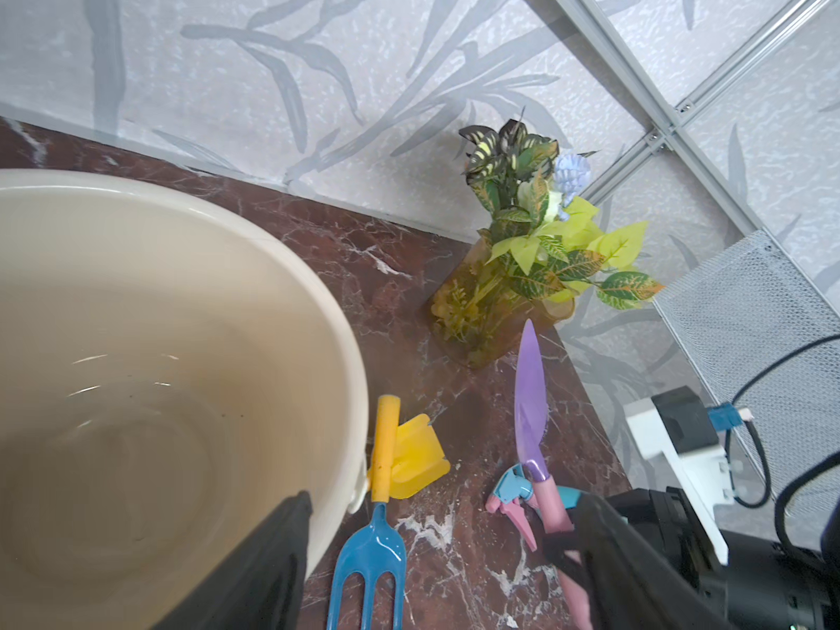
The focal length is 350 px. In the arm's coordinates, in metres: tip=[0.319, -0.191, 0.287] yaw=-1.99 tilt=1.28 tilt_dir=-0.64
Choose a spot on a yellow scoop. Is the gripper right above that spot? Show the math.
Yellow scoop: pixel (419, 462)
Spot straight below the gripper: (223, 604)
Error right in the image ≈ 0.157 m
Error up in the image ≈ 0.128 m
Image right, in the arm's axes = (cos(yaw), sin(yaw)) = (cos(-1.99), sin(-1.99)) = (-0.407, -0.913)
Image up, in the arm's axes = (-sin(yaw), cos(yaw)) = (0.913, -0.407)
Move = error right × image right + error up × image up = 0.157 × (-0.407, -0.913) + 0.128 × (0.913, -0.407) = (0.053, -0.195) m
Goal = tip + move = (0.319, -0.191) + (0.053, -0.195) = (0.372, -0.386) m
Length of the move = √(0.053² + (-0.195)²) = 0.202 m
Lined up (within 0.02 m)? 0.202 ≥ 0.02, so no
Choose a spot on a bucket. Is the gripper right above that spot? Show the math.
Bucket: pixel (154, 377)
Spot straight below the gripper: (223, 604)
Error right in the image ≈ -0.107 m
Error up in the image ≈ 0.131 m
Image right, in the arm's axes = (cos(yaw), sin(yaw)) = (cos(-1.99), sin(-1.99)) = (-0.407, -0.913)
Image up, in the arm's axes = (-sin(yaw), cos(yaw)) = (0.913, -0.407)
Move = error right × image right + error up × image up = -0.107 × (-0.407, -0.913) + 0.131 × (0.913, -0.407) = (0.163, 0.044) m
Goal = tip + move = (0.319, -0.191) + (0.163, 0.044) = (0.482, -0.147) m
Length of the move = √(0.163² + 0.044²) = 0.169 m
Lined up (within 0.02 m)? 0.169 ≥ 0.02, so no
